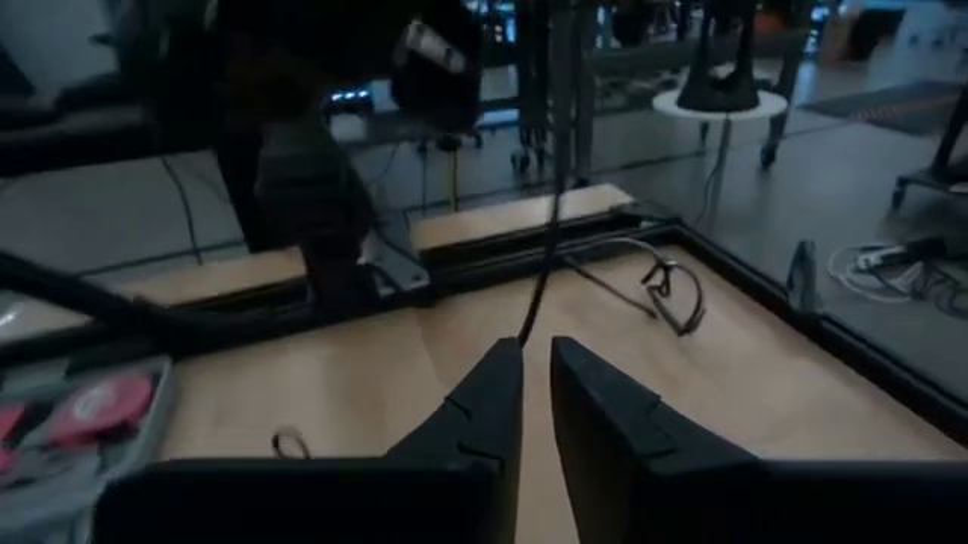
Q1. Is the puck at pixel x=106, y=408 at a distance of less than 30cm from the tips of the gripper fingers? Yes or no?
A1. No.

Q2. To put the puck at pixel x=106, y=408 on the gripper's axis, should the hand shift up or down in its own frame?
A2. Down.

